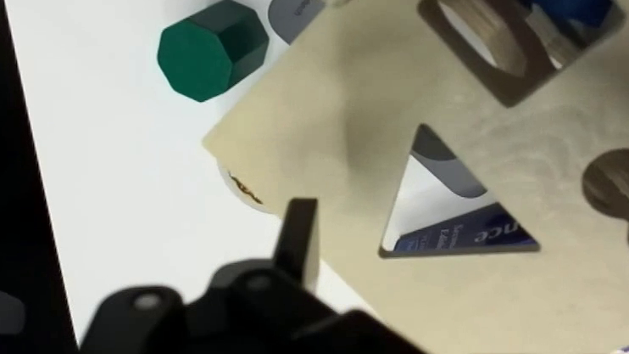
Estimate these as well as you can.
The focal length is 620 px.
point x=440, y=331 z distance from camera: 196 millimetres
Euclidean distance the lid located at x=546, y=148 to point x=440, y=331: 73 millimetres
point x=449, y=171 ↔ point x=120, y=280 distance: 262 millimetres
